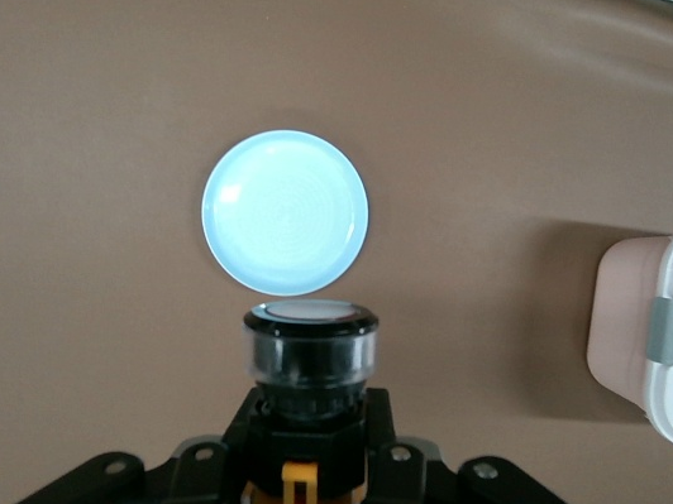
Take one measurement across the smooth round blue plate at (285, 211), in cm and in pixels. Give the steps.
Physical size ~ 18.9 cm
Edges: (201, 213), (368, 213)
Size in the image = 368 - 201 = 167 px
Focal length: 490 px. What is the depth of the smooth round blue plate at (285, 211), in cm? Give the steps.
Depth = focal length * physical size / size in the image = 490 * 18.9 / 167 = 55.5 cm
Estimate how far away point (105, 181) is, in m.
0.540
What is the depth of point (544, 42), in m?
0.617
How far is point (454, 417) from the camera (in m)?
0.616
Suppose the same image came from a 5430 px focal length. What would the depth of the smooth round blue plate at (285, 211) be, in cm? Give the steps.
Depth = focal length * physical size / size in the image = 5430 * 18.9 / 167 = 614.5 cm
